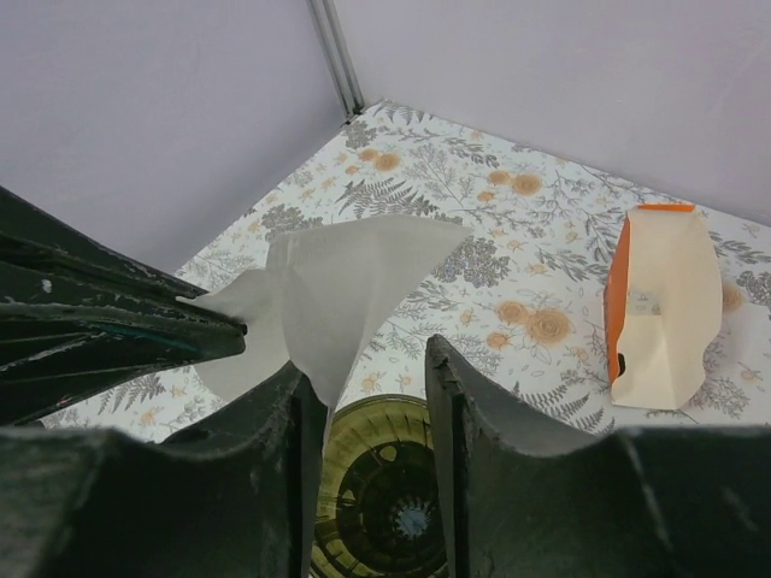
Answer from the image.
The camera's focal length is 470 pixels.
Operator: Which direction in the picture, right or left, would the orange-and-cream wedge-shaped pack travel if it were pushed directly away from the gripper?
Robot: right
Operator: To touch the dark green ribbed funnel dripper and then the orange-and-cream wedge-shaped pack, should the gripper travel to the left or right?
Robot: right
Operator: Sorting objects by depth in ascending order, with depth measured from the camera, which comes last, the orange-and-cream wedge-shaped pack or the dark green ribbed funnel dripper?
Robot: the orange-and-cream wedge-shaped pack
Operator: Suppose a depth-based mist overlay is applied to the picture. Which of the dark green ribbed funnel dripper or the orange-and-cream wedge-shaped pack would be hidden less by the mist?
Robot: the dark green ribbed funnel dripper
